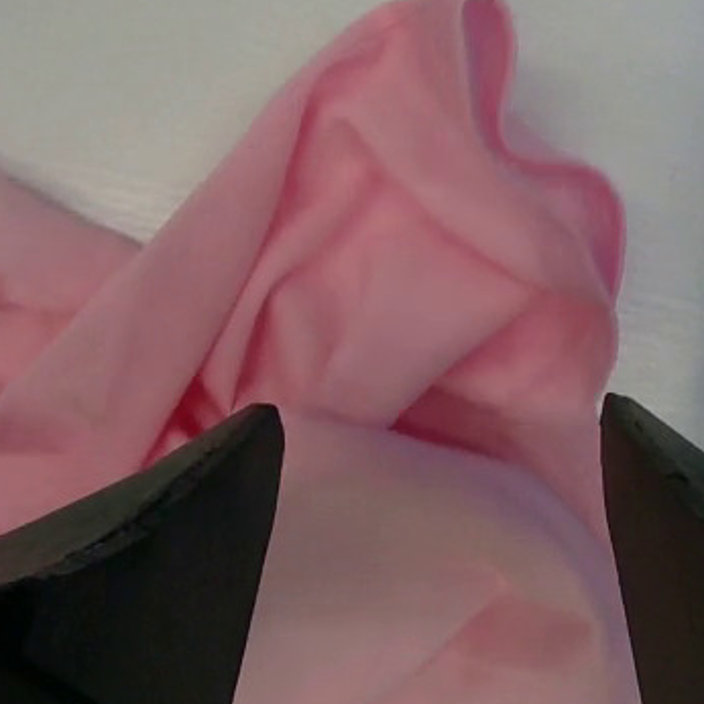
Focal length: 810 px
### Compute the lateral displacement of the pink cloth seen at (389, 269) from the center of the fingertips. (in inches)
0.7 in to the left

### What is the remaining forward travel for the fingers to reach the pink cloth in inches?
roughly 3.5 in

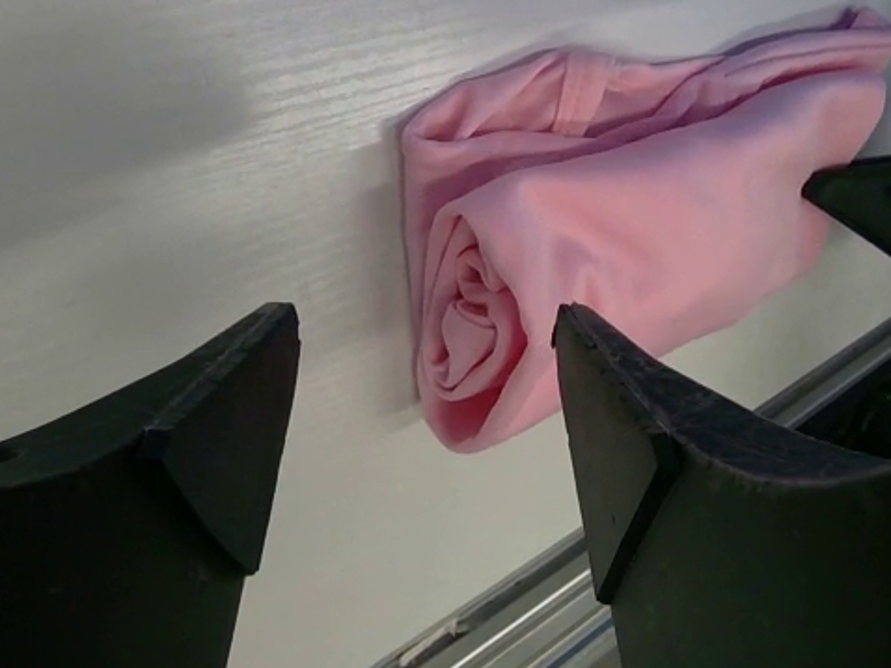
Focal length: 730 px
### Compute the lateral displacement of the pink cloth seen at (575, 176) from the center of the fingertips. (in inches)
1.6 in to the right

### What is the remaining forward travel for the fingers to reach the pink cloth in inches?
roughly 2.7 in

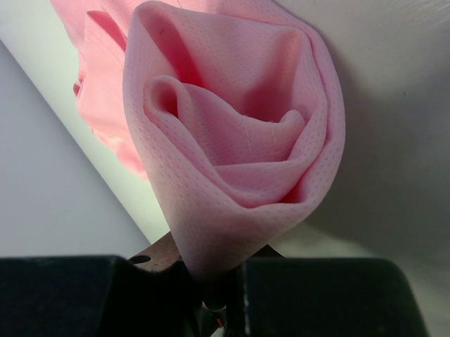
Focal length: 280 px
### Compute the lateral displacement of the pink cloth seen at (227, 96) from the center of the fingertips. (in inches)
0.2 in to the right

